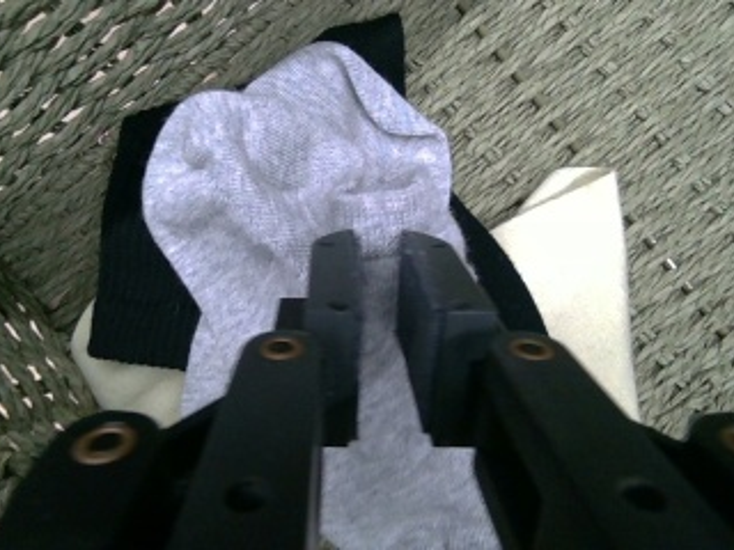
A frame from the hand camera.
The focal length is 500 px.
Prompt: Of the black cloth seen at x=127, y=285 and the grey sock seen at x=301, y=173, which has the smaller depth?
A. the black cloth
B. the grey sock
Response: B

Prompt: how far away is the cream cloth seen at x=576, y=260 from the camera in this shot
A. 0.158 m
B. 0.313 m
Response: A

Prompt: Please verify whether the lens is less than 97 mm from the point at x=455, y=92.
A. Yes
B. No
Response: B

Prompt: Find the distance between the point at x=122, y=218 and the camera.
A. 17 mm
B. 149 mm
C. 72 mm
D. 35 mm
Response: B

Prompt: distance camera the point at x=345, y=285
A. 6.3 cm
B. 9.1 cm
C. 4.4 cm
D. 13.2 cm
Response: B

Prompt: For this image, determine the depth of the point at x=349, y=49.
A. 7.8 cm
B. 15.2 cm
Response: B

